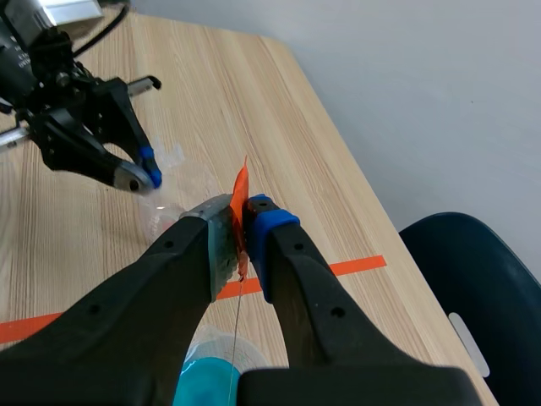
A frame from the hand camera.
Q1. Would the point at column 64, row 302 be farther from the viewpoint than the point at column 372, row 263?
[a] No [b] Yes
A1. [a]

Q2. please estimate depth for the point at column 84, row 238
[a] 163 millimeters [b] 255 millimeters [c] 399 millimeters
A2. [c]

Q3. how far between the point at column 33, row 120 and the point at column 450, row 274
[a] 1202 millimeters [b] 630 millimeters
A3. [b]

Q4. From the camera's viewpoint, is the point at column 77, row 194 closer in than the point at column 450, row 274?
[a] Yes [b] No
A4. [a]

